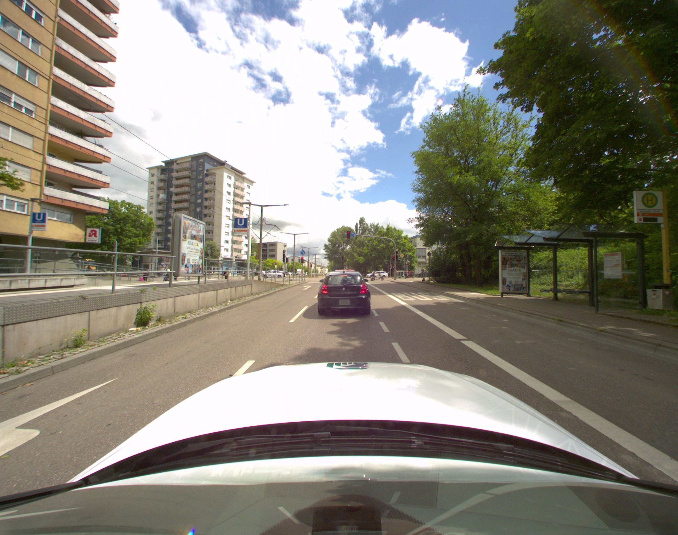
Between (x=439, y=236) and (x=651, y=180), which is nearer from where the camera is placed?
(x=651, y=180)

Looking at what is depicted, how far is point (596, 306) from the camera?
873 cm

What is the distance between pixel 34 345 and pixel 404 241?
59150 millimetres

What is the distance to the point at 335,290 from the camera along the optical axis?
7.76 m

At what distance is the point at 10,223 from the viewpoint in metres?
20.4

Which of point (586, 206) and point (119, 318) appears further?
point (586, 206)

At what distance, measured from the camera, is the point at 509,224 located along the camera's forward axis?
19.7 meters

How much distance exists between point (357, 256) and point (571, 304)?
5880 cm

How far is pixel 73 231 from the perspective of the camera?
24.9 meters

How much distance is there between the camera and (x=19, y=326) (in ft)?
12.5

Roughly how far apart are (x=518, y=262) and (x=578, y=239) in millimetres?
3138

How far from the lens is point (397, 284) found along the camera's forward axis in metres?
24.0

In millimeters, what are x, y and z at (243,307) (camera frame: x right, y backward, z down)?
(-3961, -10050, 1615)

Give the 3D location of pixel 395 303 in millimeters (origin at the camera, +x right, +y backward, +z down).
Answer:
(2153, -10639, 1554)

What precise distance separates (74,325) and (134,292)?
1.42 metres

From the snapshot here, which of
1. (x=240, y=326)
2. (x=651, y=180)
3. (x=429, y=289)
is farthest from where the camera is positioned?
(x=429, y=289)

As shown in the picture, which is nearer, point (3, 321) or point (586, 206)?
point (3, 321)

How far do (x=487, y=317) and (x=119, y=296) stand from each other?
931 cm

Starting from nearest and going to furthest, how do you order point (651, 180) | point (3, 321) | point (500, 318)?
point (3, 321)
point (500, 318)
point (651, 180)

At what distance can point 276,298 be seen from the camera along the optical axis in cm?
1297

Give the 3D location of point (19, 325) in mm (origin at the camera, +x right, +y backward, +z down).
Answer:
(-4859, -3800, 879)

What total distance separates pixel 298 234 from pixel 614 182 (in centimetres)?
5101

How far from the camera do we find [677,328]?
543 centimetres
